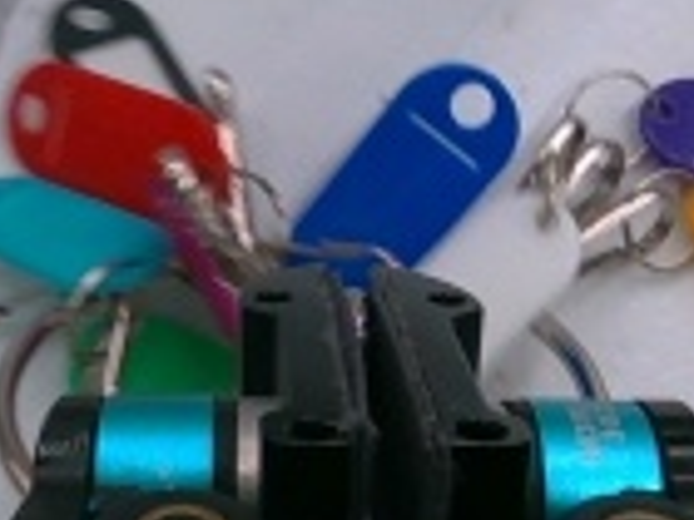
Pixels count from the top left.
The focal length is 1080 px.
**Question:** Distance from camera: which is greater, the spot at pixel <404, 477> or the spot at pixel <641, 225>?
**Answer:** the spot at pixel <641, 225>

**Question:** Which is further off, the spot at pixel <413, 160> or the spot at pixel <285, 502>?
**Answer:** the spot at pixel <413, 160>

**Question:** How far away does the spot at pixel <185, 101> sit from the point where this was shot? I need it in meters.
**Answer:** 0.202 metres

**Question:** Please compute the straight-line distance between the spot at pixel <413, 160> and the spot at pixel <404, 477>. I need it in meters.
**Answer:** 0.112 metres

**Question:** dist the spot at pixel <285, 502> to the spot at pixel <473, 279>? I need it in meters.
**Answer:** 0.112 metres

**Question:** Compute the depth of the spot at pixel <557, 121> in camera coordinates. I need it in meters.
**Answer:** 0.202 metres

